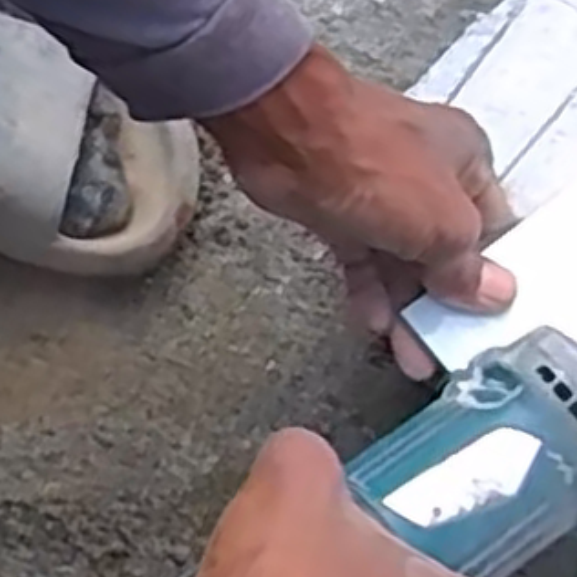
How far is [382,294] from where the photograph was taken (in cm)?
52.5

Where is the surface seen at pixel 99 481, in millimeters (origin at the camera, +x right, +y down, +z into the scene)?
(-89, 90, 562)

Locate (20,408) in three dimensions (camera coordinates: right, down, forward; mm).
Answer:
(-132, 59, 582)

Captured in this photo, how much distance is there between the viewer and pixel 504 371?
0.427m

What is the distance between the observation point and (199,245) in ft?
2.008

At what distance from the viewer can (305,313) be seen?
1.979ft

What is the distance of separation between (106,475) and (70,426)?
31 millimetres

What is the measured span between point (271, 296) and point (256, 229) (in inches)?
1.45

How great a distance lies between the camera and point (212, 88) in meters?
0.421

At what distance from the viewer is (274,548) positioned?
1.119 ft

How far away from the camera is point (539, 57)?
576 millimetres

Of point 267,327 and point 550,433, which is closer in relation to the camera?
point 550,433

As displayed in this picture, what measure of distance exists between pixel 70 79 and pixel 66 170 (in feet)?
0.170

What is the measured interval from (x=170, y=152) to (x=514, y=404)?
0.246m

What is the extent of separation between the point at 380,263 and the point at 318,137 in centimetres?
10.1

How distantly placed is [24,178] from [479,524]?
0.904 feet

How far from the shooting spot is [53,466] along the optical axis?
56.5cm

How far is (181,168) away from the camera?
23.21 inches

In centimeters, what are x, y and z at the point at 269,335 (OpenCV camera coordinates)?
(-1.0, 2.3, 59.9)

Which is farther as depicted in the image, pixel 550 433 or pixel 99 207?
pixel 99 207
